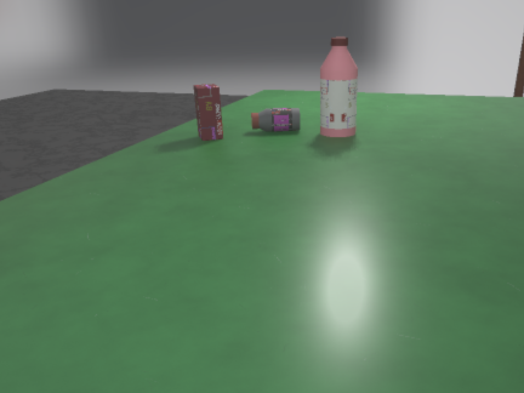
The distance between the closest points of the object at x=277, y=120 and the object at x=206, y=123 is 0.060 meters.
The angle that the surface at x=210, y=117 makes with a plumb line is 0 deg.
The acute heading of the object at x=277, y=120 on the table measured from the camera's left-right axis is 3 deg.
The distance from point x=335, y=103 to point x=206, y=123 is 0.230 meters.
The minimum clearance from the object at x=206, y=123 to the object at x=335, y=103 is 0.180 meters.
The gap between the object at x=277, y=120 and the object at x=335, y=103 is 0.037 meters.
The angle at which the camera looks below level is 20 deg.
